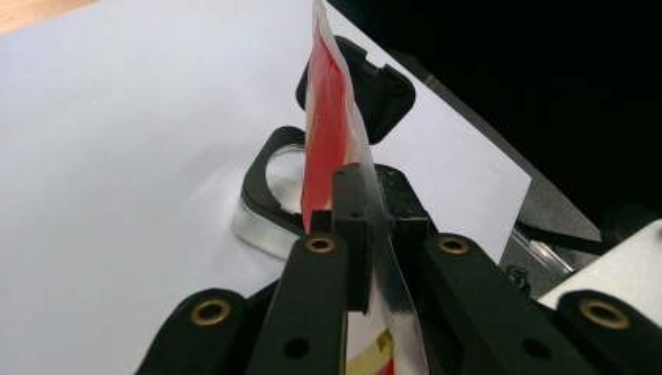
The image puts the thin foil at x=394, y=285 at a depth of 3.2 in.
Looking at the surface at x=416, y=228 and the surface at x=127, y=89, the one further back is the surface at x=127, y=89.
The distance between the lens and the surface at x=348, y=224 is 3.2 in.
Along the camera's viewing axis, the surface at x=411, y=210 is 3.5 in out.
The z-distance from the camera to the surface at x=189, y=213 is 11.2 in.
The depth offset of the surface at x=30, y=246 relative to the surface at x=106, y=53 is -3.3 in.
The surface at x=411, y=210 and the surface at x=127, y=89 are 12.6 in apart.
